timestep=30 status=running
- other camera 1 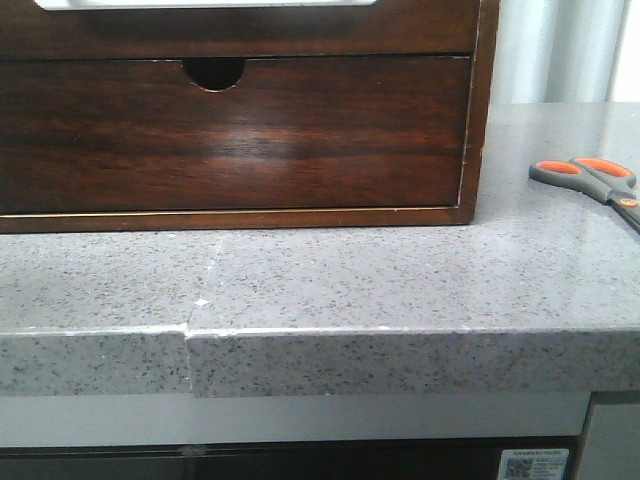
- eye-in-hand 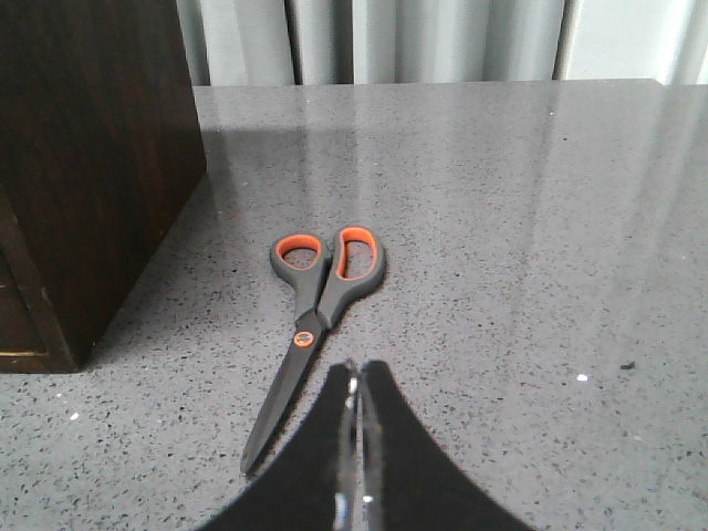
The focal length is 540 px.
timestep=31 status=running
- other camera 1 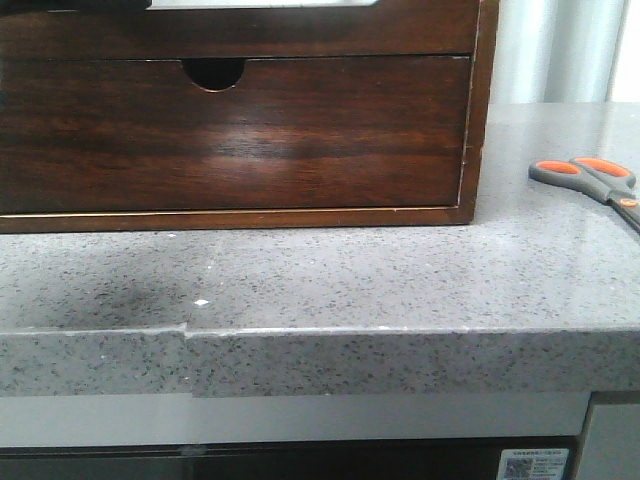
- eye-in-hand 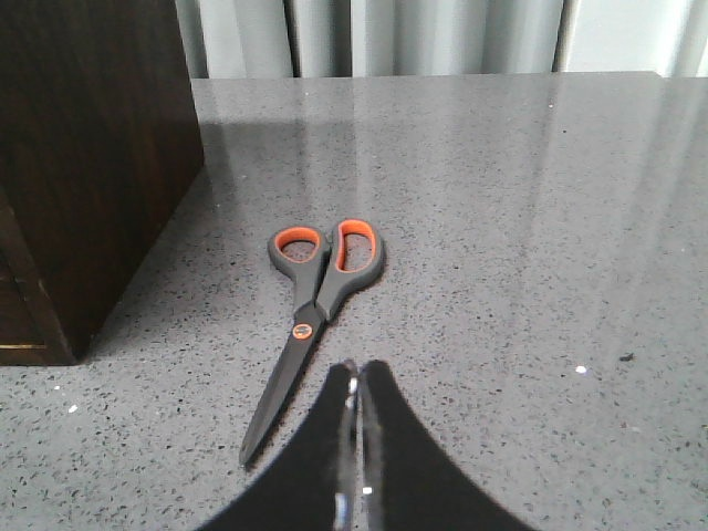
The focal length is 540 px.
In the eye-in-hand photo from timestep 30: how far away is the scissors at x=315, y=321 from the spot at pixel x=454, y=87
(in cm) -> 47.4
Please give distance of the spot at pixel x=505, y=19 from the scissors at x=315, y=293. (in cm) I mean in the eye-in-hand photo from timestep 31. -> 51.3
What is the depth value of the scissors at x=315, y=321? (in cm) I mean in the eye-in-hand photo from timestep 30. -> 30.8
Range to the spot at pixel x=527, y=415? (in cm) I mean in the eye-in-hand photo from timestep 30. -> 26.1
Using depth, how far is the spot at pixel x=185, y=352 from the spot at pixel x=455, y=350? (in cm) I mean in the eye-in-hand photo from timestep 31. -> 14.7
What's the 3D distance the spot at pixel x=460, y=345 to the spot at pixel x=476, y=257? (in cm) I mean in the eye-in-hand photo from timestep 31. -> 8.8
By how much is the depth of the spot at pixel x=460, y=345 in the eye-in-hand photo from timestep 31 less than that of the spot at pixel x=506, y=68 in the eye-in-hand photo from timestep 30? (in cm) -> 40.6
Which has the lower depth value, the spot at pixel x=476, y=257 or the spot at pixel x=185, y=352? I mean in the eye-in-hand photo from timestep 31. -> spot at pixel x=185, y=352
